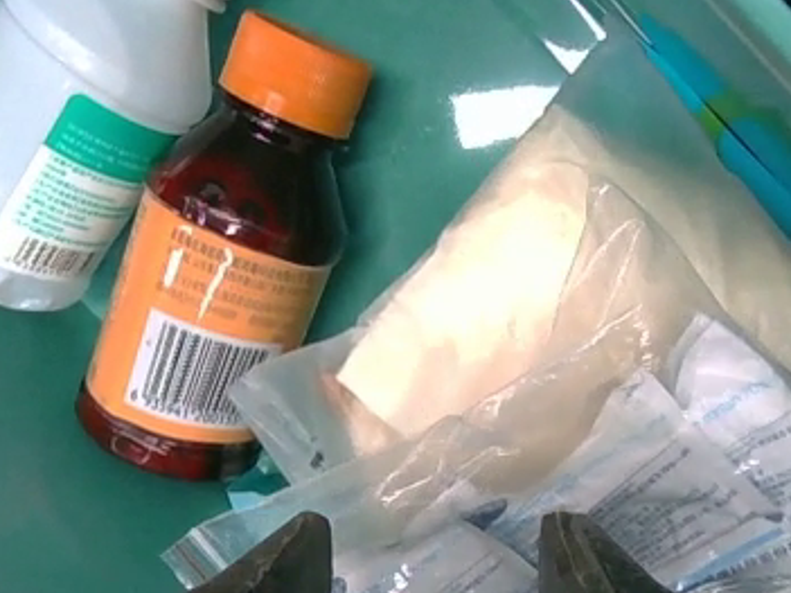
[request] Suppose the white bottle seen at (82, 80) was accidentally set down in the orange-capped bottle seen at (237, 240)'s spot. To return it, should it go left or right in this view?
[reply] left
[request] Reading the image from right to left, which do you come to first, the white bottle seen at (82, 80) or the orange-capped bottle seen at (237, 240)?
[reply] the orange-capped bottle
